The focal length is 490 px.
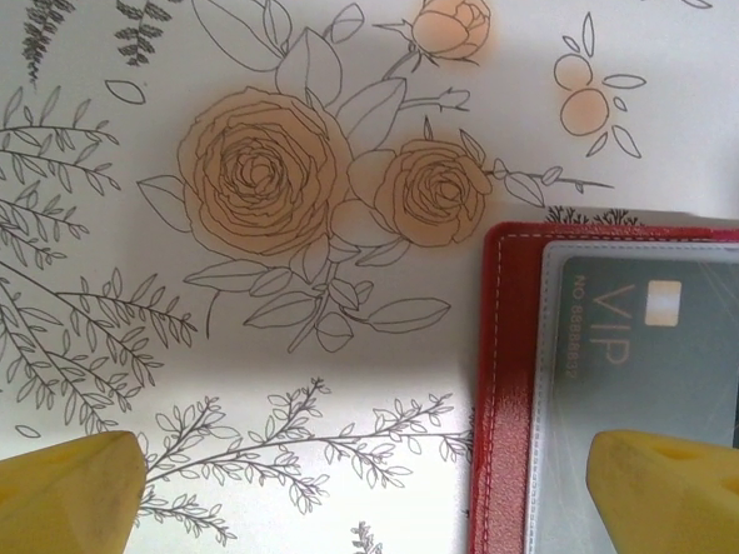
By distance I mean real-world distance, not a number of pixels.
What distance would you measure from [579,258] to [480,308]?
26 mm

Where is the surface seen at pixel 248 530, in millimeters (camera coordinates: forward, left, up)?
(125, 31, -65)

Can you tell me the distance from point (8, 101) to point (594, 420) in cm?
15.8

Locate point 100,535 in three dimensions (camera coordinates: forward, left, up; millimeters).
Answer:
(79, 44, -42)

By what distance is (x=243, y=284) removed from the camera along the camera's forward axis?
0.12 metres

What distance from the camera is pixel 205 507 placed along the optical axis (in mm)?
123

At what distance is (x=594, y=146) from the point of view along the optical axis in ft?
0.40

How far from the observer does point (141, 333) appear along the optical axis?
0.385 ft

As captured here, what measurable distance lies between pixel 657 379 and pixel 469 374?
0.151 ft

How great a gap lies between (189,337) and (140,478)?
35 millimetres

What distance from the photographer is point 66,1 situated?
0.11 metres

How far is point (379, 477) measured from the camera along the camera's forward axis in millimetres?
126

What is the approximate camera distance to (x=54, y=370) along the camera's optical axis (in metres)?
0.12

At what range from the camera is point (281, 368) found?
12.1 cm

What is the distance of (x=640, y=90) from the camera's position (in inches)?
4.72

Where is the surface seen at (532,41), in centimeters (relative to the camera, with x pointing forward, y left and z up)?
(11.7, -4.0, 5.7)

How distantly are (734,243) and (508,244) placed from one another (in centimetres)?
5.9

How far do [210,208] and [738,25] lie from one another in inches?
5.46
